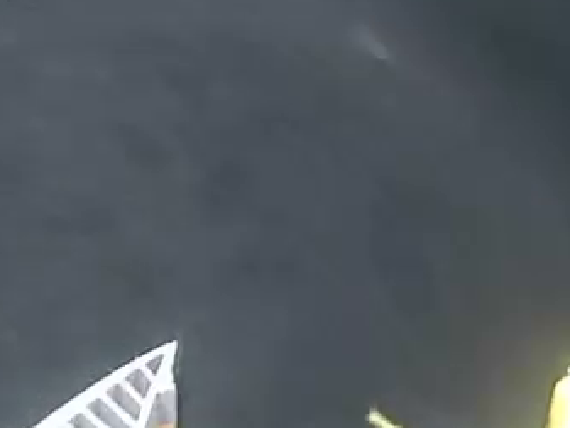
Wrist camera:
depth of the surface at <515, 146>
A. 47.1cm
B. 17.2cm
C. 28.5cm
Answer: C. 28.5cm
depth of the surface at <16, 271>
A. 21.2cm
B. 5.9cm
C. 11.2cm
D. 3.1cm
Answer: A. 21.2cm
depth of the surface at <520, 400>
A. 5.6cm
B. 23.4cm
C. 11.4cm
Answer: B. 23.4cm
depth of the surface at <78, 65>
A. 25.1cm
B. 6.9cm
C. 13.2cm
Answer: A. 25.1cm
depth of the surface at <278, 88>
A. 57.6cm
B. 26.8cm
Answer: B. 26.8cm
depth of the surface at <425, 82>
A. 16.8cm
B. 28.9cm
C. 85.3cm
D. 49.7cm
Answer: B. 28.9cm
